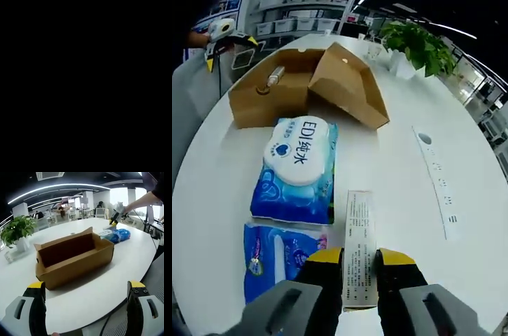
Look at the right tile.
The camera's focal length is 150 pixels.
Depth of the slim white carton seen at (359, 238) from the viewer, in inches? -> Maybe 4.5 inches.
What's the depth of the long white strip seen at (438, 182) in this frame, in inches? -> About 10.4 inches from the camera.
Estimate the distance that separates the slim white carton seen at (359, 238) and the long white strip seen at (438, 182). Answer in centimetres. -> Just about 24.7 centimetres.
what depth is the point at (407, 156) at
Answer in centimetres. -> I'd say 28.4 centimetres.
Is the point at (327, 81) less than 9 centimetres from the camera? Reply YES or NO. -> NO
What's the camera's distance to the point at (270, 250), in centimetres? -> About 11.5 centimetres.
